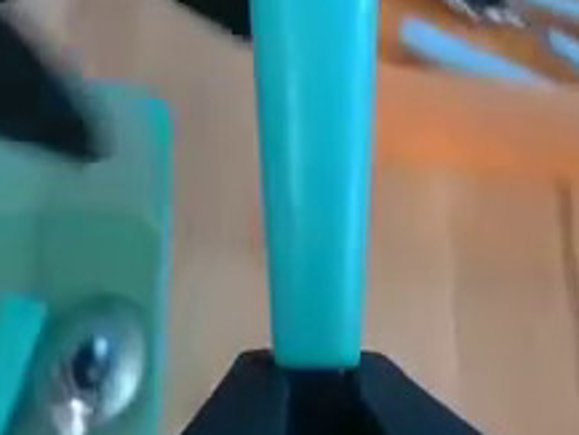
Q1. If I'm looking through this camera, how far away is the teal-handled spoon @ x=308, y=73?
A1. About 9.7 centimetres.

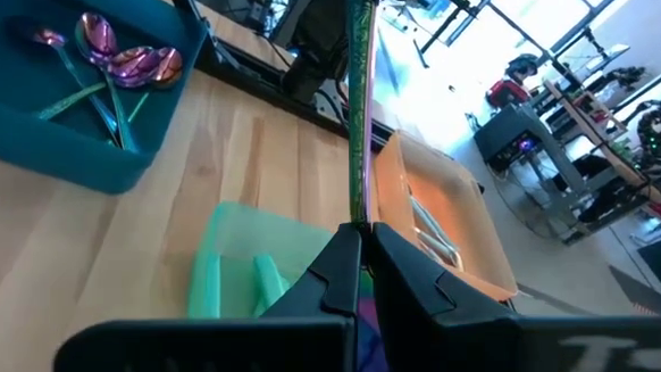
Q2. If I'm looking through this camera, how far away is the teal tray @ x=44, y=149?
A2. About 28.5 centimetres.

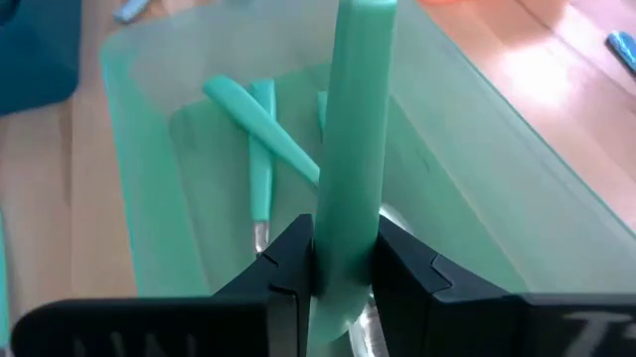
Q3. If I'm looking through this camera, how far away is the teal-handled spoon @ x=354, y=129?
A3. About 7.9 centimetres.

